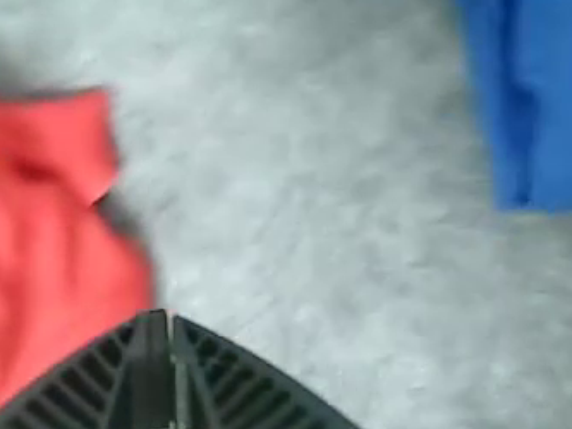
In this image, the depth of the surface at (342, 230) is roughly 247 mm.
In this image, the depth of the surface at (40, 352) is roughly 212 mm.
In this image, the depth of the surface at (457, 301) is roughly 248 mm.
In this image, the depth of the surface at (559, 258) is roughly 245 mm.
